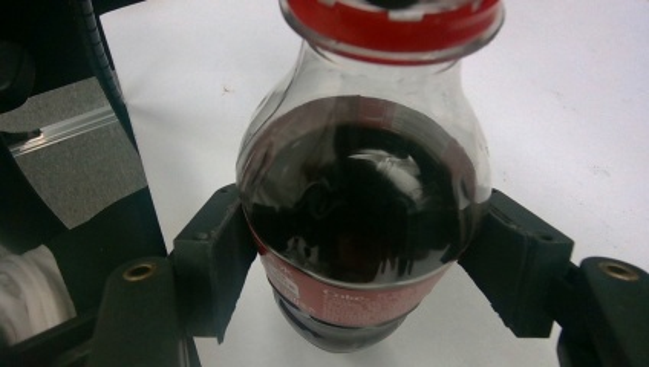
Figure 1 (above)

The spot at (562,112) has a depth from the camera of 248 mm.
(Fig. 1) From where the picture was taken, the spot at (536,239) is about 71 mm away.
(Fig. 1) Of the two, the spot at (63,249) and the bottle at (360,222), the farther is the spot at (63,249).
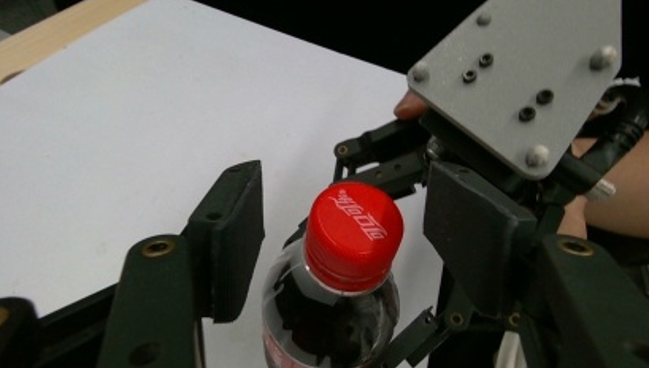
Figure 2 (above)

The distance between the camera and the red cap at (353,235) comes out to 114 mm.
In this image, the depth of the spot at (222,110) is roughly 391 mm.
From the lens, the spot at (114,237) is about 283 mm away.
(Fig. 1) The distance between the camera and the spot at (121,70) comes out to 306 mm.
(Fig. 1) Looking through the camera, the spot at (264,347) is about 171 mm away.
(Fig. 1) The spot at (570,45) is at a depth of 290 mm.
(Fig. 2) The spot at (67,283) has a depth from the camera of 256 mm.
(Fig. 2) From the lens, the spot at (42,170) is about 306 mm away.
